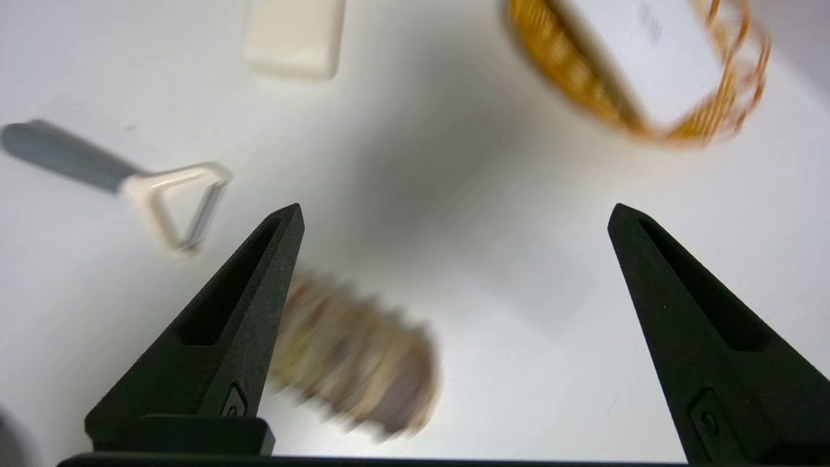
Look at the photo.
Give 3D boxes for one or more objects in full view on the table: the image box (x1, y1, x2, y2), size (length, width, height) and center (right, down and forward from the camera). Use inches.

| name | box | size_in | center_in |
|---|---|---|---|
| brown striped hair clip | [270, 272, 438, 435] | [4.5, 2.6, 1.8] | [-1.6, 3.1, 10.9] |

